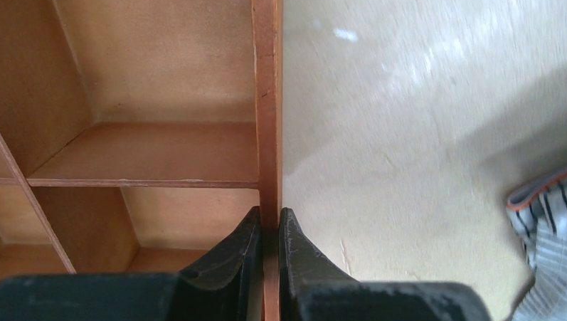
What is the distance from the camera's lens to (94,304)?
31 millimetres

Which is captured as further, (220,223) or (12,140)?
(220,223)

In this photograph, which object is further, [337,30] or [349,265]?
[349,265]

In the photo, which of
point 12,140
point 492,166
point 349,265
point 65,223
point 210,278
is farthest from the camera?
point 349,265

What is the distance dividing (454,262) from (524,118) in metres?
0.11

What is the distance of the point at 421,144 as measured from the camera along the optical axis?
0.504 feet

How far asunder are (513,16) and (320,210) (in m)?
0.13

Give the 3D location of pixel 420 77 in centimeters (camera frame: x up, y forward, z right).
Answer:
(3.7, 13.5, 6.1)

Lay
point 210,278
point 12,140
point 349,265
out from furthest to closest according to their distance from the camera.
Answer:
point 349,265
point 12,140
point 210,278

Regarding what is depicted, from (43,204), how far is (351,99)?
13.9 centimetres

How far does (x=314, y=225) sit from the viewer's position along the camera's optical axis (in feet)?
0.61

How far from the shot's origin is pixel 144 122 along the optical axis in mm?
153

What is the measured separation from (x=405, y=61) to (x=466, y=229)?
0.384 feet

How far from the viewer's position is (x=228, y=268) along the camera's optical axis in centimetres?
7.6

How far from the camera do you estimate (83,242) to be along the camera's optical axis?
150mm

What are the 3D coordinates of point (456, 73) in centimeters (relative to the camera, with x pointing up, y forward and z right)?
(3.8, 13.4, 7.7)

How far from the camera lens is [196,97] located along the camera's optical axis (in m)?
0.14

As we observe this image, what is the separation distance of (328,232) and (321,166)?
1.93 inches

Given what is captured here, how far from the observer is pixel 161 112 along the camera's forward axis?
0.15 meters

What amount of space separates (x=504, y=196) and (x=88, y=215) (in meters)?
0.22

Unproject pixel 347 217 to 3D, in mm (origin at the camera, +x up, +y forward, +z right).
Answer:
(-34, 181, 38)

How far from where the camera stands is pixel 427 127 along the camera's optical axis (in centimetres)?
14.9

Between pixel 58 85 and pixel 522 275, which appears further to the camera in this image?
pixel 522 275
